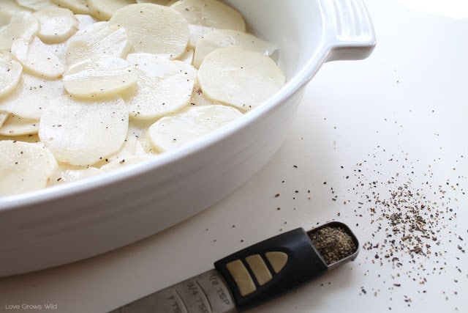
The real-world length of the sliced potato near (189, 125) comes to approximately 6.0 cm.
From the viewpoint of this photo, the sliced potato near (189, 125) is 52.0 cm away.
